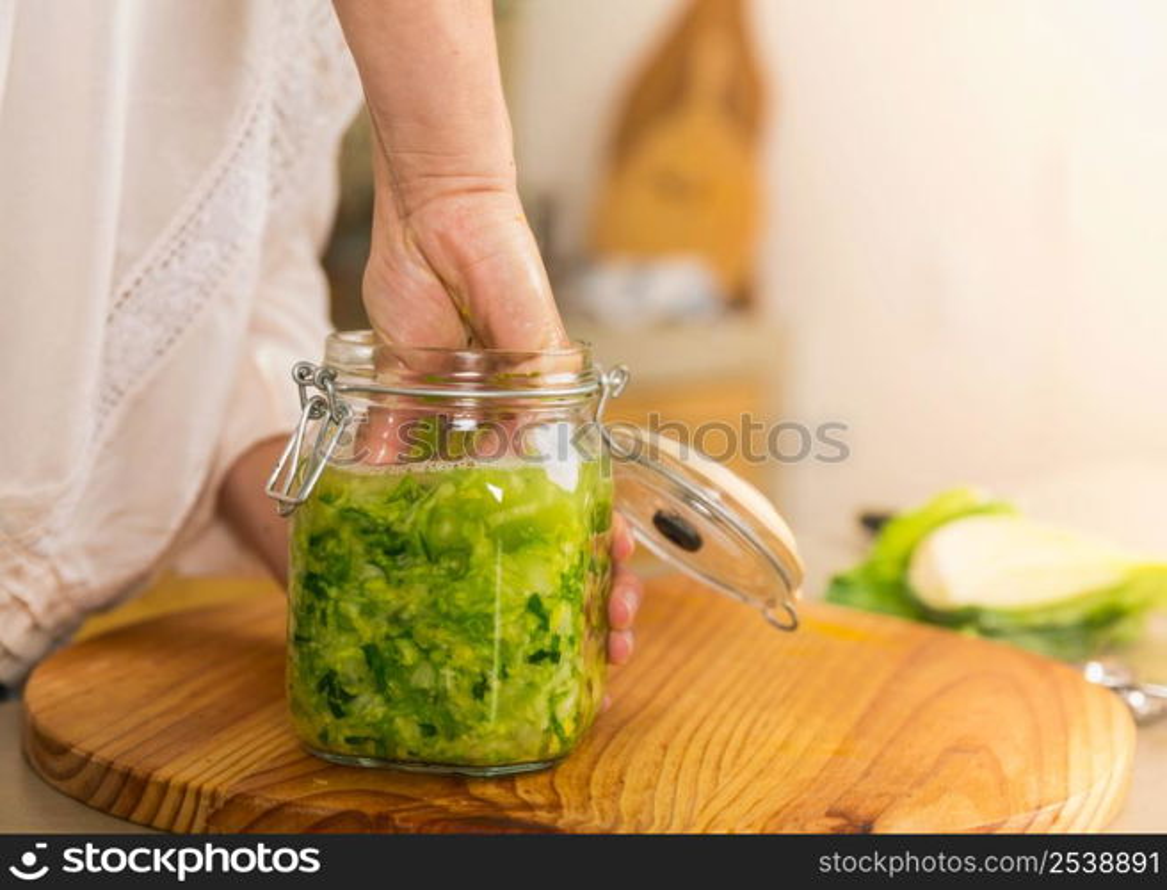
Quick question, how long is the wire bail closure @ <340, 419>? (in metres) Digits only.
0.120
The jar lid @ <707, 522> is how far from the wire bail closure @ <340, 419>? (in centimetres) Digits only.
15.3
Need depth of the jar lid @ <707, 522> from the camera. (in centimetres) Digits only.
84.0
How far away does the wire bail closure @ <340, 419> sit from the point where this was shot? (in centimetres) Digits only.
76.3
